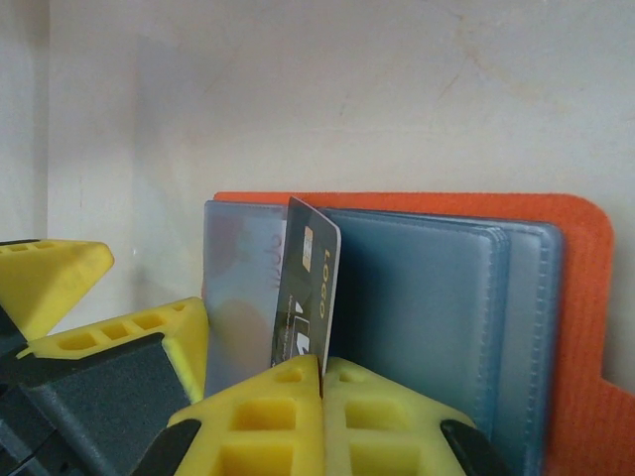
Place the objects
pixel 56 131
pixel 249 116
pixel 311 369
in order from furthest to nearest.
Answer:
pixel 56 131 > pixel 249 116 > pixel 311 369

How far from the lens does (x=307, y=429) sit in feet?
0.20

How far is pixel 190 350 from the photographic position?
0.458 feet

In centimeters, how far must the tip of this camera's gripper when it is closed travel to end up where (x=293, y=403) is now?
2.4

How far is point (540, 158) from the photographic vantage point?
7.7cm

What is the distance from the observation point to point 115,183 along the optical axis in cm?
28.9

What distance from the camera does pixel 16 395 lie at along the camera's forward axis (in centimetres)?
10.2

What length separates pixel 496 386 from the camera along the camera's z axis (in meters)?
0.07

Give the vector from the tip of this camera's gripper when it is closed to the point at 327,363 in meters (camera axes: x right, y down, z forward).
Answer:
(0.001, -0.006, -0.008)

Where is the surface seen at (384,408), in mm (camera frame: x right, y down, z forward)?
(13, 32, 72)

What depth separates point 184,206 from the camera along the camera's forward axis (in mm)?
200

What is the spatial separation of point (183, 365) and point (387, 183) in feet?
0.30

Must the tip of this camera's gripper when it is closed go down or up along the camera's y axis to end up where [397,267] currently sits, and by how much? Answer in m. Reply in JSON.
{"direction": "up", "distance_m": 0.027}

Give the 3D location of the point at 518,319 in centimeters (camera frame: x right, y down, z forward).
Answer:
(3.6, 1.4, 6.8)

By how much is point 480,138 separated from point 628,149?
27 mm

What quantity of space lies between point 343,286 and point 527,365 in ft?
0.15

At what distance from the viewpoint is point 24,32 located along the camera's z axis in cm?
53.5

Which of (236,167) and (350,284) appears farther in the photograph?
(236,167)

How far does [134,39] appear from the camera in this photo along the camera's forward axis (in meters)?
0.26

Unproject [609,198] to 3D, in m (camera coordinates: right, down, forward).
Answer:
(0.052, -0.007, 0.069)

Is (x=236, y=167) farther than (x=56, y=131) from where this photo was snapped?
No

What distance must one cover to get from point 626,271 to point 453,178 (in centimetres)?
3.8

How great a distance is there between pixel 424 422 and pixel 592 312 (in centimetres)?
3.3

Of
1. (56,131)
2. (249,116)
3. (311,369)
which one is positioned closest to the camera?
(311,369)

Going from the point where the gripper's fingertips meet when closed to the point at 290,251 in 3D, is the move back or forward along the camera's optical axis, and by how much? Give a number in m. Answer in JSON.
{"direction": "forward", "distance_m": 0.024}

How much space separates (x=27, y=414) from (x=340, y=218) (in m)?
0.10
